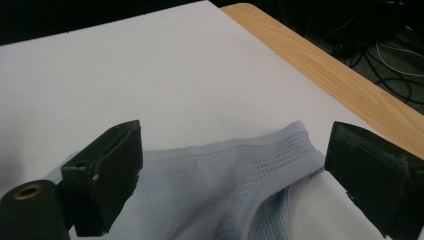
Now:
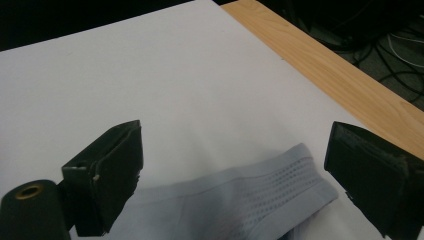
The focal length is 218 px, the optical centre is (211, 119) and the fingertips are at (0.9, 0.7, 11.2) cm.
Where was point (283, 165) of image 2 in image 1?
[282, 138]
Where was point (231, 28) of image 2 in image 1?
[230, 27]
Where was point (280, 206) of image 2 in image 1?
[279, 168]
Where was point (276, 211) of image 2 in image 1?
[275, 171]
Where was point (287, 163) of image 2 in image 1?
[285, 136]
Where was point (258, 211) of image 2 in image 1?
[260, 171]
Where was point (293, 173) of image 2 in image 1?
[291, 143]
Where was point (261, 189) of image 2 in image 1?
[262, 155]
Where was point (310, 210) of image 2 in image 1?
[305, 172]
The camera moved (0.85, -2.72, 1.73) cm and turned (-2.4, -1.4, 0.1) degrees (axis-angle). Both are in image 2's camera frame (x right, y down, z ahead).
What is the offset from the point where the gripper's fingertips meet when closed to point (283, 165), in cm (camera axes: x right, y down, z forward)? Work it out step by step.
Same point in image 1: (282, 138)
Lens distortion: small
Corrected for the turn = (282, 138) rotated by (2.4, 1.4, -0.1) degrees = (288, 129)
Parallax in y = 129 - 165 = -36 px
Pixels from centre = 129 - 119 = 10 px
Depth = (focal length × move down - pixels from centre × move ahead) / parallax = (218 × (-2.72) - 10 × 1.73) / (-36) = (-592.96 - 17.3) / (-36) = -610.26 / (-36) = 17.0 cm
Right of the camera = (x - centre x) × depth / focal length = (283 - 211) × 17.0 / 218 = 5.6 cm
Down from the camera = (y - centre y) × depth / focal length = (165 - 119) × 17.0 / 218 = 3.6 cm
From the fingertips = (right, down, depth) - fingertips = (5.6, 3.6, 17.0) - (0.9, 0.7, 11.2) = (4.7, 2.9, 5.8) cm
Would the fingertips close on that exact spot? no
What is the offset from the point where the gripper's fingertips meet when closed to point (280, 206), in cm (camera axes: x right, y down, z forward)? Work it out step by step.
Same point in image 1: (279, 168)
Lens distortion: small
Corrected for the turn = (279, 168) rotated by (2.4, 1.4, -0.1) degrees = (284, 159)
Parallax in y = 159 - 206 = -47 px
Pixels from centre = 159 - 119 = 40 px
Depth = (focal length × move down - pixels from centre × move ahead) / parallax = (218 × (-2.72) - 40 × 1.73) / (-47) = (-592.96 - 69.2) / (-47) = -662.16 / (-47) = 14.1 cm
Right of the camera = (x - centre x) × depth / focal length = (280 - 211) × 14.1 / 218 = 4.5 cm
Down from the camera = (y - centre y) × depth / focal length = (206 - 119) × 14.1 / 218 = 5.6 cm
From the fingertips = (right, down, depth) - fingertips = (4.5, 5.6, 14.1) - (0.9, 0.7, 11.2) = (3.6, 4.9, 2.9) cm
Would the fingertips close on that exact spot? no
